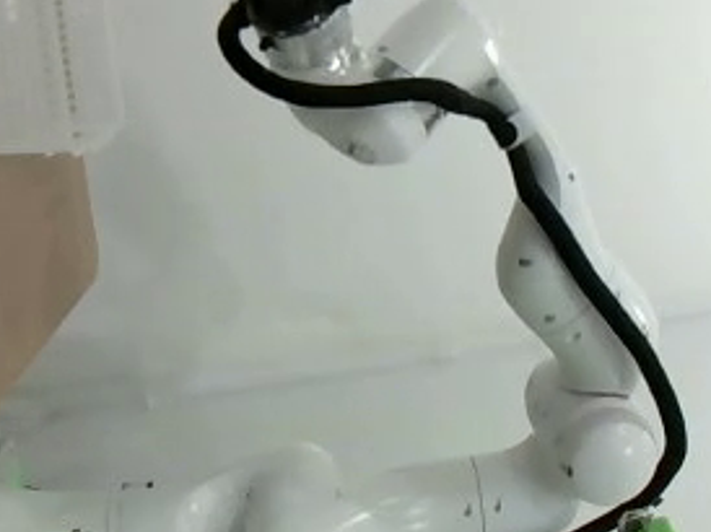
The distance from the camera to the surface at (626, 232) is five feet.
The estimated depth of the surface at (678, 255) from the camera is five feet.
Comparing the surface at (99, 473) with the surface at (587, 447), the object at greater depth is the surface at (99, 473).
